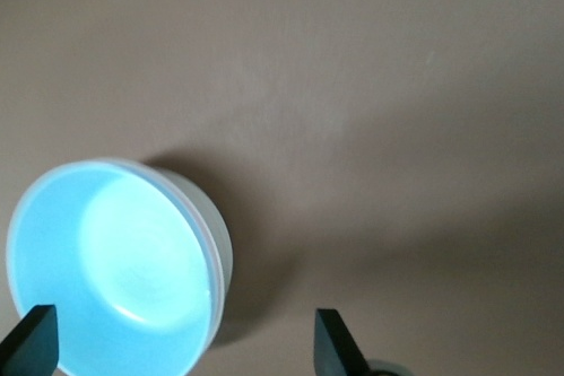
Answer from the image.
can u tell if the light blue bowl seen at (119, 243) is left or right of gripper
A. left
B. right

A

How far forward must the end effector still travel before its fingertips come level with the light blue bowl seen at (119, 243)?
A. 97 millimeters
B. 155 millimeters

A

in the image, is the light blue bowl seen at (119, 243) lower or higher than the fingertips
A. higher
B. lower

A

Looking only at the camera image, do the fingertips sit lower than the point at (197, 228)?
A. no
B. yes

B

